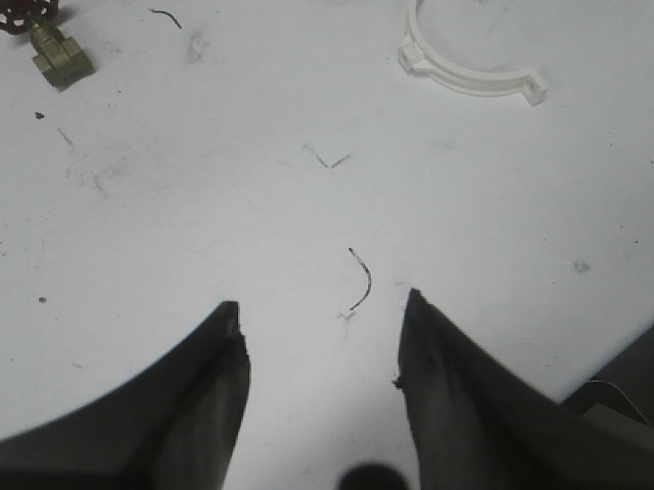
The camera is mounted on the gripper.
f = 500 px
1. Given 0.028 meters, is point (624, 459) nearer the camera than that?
No
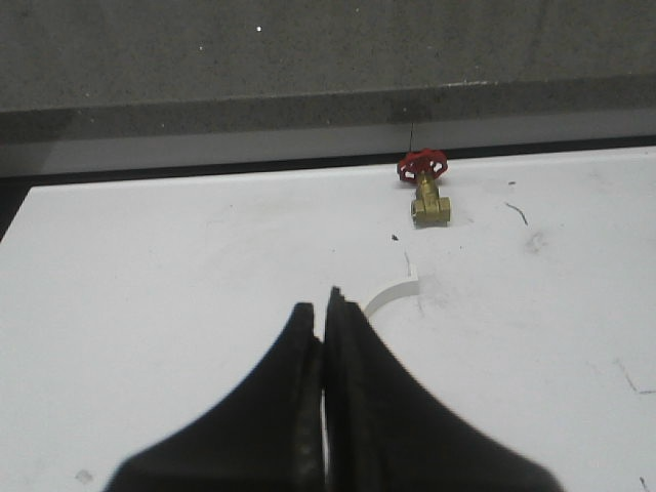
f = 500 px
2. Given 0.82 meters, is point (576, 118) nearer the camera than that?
Yes
